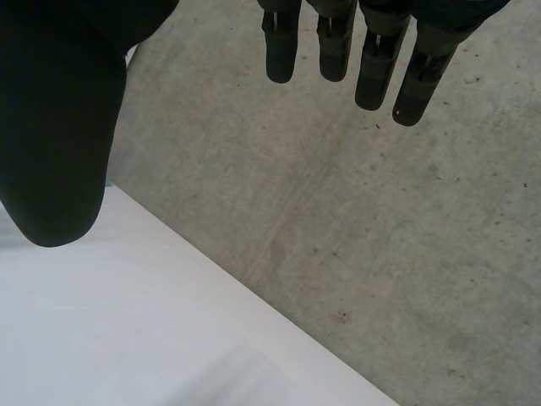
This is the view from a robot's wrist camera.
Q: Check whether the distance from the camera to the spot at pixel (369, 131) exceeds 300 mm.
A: Yes
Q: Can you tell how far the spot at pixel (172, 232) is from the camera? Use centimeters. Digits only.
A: 79.0
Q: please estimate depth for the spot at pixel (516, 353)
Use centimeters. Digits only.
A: 54.8
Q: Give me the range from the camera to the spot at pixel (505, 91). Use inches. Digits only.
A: 22.5
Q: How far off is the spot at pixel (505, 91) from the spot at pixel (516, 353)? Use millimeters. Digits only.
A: 443
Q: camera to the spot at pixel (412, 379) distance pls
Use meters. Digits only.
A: 0.602
